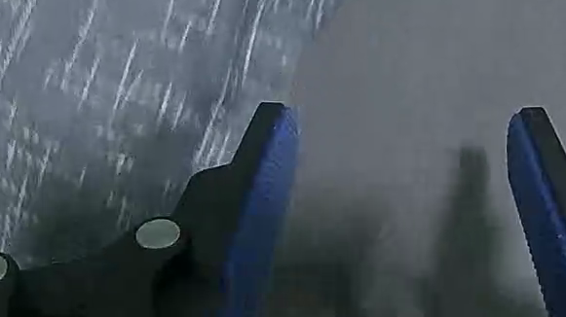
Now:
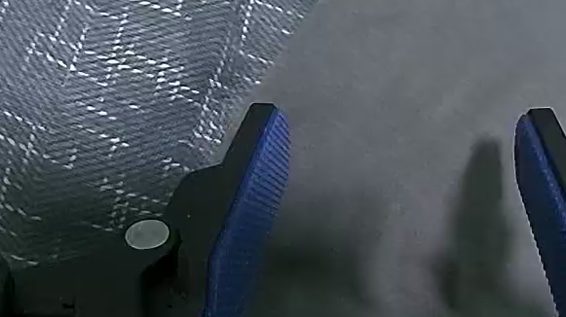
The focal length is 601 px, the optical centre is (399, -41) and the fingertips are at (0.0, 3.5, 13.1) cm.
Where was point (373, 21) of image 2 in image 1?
[374, 52]
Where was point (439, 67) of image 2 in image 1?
[437, 97]
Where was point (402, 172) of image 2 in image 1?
[398, 197]
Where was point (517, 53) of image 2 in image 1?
[515, 79]
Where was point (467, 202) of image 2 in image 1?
[457, 223]
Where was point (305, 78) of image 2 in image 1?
[306, 101]
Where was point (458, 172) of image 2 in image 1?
[449, 196]
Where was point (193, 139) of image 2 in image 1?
[194, 160]
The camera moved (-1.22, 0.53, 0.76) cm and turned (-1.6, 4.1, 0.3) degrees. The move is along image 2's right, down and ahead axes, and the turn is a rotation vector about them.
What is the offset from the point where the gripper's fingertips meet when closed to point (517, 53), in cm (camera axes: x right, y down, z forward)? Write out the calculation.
In image 1: (515, 79)
Lens distortion: small
With the camera's turn undone = (515, 79) rotated by (1.6, -4.1, -0.3) degrees = (471, 60)
Parallax in x = 471 - 517 = -46 px
Pixels from centre = 471 - 399 = 72 px
Depth = (focal length * move right - pixels from centre * move ahead) / parallax = (601 * (-1.22) - 72 * 0.76) / (-46) = (-733.22 - 54.72) / (-46) = -787.94 / (-46) = 17.1 cm
Right of the camera = (x - centre x) * depth / focal length = (517 - 399) * 17.1 / 601 = 3.4 cm
Down from the camera = (y - centre y) * depth / focal length = (53 - (-41)) * 17.1 / 601 = 2.7 cm
Offset = (right, down, depth) - fingertips = (3.4, 2.7, 17.1) - (0.0, 3.5, 13.1) = (3.4, -0.8, 4.0) cm
Between the fingers? no
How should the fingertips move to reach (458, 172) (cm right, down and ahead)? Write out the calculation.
In image 1: (449, 196)
Lens distortion: noticeable, but triangulation still works here
With the camera's turn undone = (449, 196) rotated by (1.6, -4.1, -0.3) degrees = (407, 176)
Parallax in x = 407 - 458 = -51 px
Pixels from centre = 407 - 399 = 8 px
Depth = (focal length * move right - pixels from centre * move ahead) / parallax = (601 * (-1.22) - 8 * 0.76) / (-51) = (-733.22 - 6.08) / (-51) = -739.3 / (-51) = 14.5 cm
Right of the camera ≈ 1.5 cm
Down from the camera ≈ 5.4 cm
Offset = (right, down, depth) - fingertips = (1.5, 5.4, 14.5) - (0.0, 3.5, 13.1) = (1.5, 1.9, 1.4) cm
Between the fingers? no
